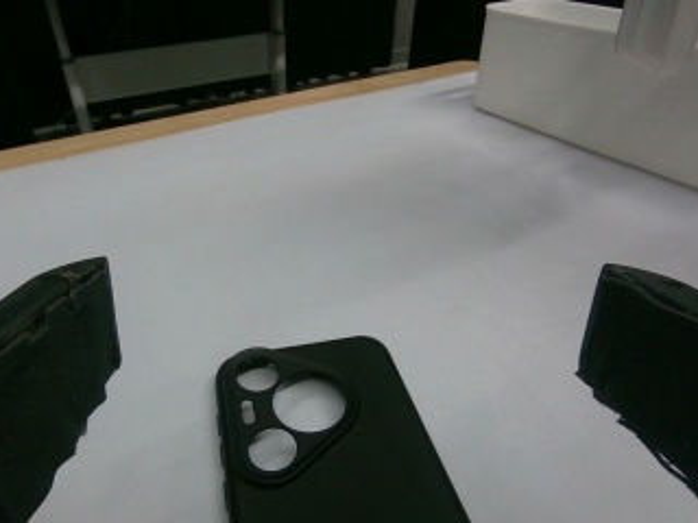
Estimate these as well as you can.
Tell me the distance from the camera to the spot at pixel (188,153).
39 centimeters
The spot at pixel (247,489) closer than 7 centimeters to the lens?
no
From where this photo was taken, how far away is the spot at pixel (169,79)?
163 centimeters
